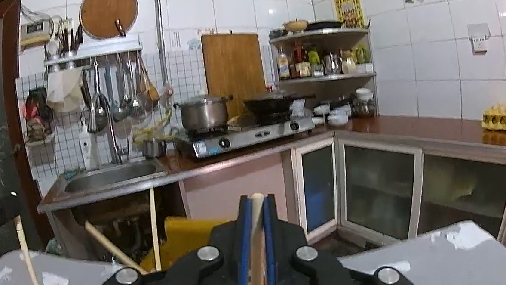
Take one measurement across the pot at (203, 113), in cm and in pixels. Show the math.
Actual span ≈ 23.2 cm
Opposite edges: (182, 119), (226, 107)
Apparent span = √((226 − 182)² + (119 − 107)²) = 46 px
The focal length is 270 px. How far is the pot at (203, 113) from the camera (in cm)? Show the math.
Depth = focal length × actual span / apparent span = 270 × 23.2 / 46 = 136.2 cm
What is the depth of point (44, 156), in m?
1.160
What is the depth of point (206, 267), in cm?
7.2
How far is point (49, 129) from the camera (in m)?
1.090
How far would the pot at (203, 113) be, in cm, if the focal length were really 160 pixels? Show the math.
Depth = focal length × actual span / apparent span = 160 × 23.2 / 46 = 80.7 cm
